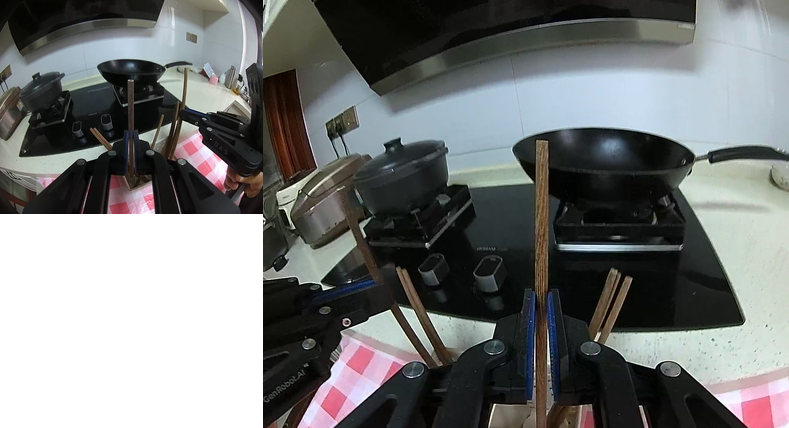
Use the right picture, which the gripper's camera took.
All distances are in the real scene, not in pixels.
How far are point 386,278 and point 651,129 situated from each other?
0.724 meters

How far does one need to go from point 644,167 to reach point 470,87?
538mm

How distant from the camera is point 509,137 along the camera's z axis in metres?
0.740

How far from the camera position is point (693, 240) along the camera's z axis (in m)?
0.363

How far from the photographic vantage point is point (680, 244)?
0.346 meters

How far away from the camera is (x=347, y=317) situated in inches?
4.04

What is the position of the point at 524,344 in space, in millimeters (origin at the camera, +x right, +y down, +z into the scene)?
(-1, 43, 78)

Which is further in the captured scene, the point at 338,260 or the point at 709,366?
the point at 338,260

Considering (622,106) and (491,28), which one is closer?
(491,28)

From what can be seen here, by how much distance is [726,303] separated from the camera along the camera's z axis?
0.239m

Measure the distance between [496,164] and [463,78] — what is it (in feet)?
0.959

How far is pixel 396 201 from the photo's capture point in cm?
48.0

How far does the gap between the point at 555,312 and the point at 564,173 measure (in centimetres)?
22.9

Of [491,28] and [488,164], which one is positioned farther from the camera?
[488,164]

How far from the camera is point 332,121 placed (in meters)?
0.864

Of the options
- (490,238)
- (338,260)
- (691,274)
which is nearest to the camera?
(691,274)

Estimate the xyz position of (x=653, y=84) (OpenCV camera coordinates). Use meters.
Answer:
(0.328, -0.350, 0.555)

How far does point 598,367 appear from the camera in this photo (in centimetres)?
6.6

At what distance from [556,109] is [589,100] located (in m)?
0.094

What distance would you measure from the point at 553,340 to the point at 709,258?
0.358m

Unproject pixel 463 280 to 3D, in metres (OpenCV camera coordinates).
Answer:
(-0.098, 0.102, 0.384)

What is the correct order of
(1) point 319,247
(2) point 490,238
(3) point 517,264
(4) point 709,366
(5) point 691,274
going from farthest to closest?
(1) point 319,247 > (2) point 490,238 > (3) point 517,264 > (5) point 691,274 > (4) point 709,366

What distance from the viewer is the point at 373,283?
13.3 cm
